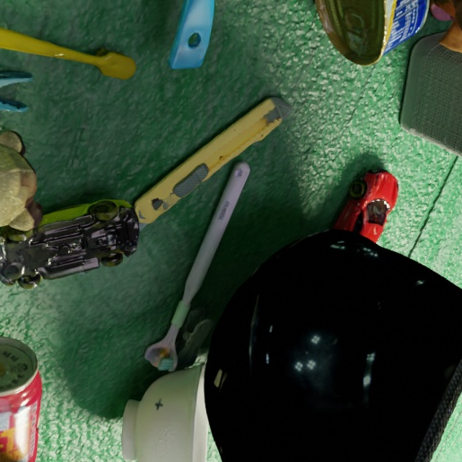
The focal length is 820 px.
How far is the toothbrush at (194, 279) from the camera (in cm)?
66.5
